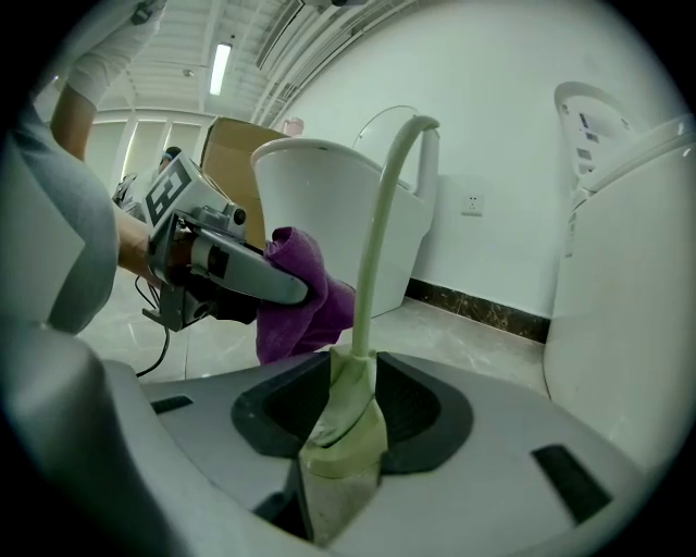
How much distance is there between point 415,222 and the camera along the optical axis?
508mm

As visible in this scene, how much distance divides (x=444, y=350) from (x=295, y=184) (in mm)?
506

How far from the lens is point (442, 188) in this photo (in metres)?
0.62

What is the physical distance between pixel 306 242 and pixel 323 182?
0.738 ft

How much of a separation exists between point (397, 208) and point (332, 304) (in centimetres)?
37.2

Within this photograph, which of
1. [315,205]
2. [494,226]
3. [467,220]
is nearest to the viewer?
[315,205]

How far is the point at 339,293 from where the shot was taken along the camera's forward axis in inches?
6.36

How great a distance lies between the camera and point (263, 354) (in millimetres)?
117

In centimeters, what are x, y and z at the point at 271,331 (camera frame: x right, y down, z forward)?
(-6.1, 4.5, 11.8)

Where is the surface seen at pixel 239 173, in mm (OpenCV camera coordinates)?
(-403, -372, 486)

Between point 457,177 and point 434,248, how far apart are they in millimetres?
325

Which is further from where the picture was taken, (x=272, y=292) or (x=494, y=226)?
(x=494, y=226)

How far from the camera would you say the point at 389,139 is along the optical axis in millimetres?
519

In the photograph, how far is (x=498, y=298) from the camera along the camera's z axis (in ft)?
1.59

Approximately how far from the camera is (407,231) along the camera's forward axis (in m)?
0.49

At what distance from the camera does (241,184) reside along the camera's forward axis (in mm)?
504

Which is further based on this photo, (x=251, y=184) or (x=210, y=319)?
(x=251, y=184)

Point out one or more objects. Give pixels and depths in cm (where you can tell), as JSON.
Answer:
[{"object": "white toilet", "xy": [317, 186], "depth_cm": 28.9}, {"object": "pale green brush", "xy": [369, 262]}, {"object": "purple cloth", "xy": [291, 327], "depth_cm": 12.0}]
